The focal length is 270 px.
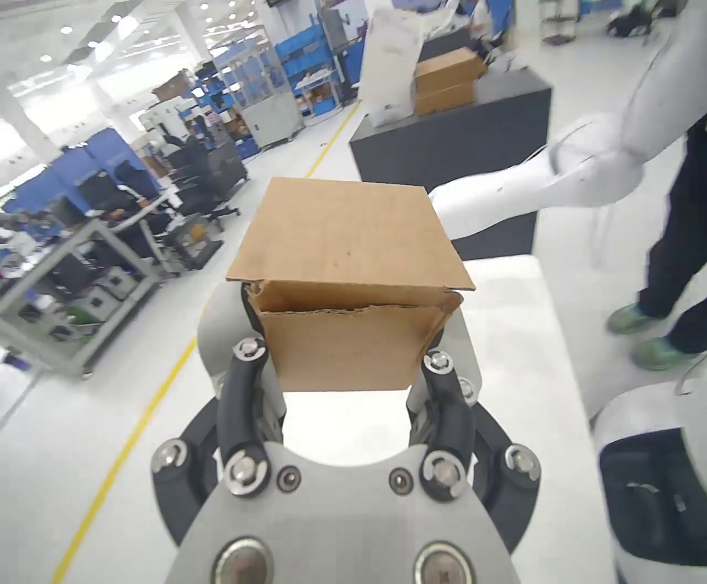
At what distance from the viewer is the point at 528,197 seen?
407 millimetres

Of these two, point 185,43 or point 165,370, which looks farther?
point 185,43

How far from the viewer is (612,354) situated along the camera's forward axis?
101.9cm

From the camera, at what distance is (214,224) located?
3.523m

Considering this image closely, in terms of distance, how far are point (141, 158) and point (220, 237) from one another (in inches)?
193.80

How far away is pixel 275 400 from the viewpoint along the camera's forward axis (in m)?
0.096

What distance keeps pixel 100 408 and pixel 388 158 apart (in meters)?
2.618

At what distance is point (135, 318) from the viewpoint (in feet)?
8.611

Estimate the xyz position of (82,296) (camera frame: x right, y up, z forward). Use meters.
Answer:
(-2.453, -0.009, 2.328)

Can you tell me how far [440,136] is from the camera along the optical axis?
0.989m

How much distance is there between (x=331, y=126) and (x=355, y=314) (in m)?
5.963

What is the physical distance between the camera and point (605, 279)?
1.235 metres

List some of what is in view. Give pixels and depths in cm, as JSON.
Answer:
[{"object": "carton", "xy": [342, 249], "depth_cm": 9.9}, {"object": "black bench", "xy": [453, 138], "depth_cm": 98.4}]

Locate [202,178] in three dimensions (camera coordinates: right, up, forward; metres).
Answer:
(-1.952, 1.604, 3.534)

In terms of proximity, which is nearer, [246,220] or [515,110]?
[515,110]

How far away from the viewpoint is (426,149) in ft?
3.400

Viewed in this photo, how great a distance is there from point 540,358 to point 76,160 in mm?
8277

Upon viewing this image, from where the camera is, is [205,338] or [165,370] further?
[165,370]
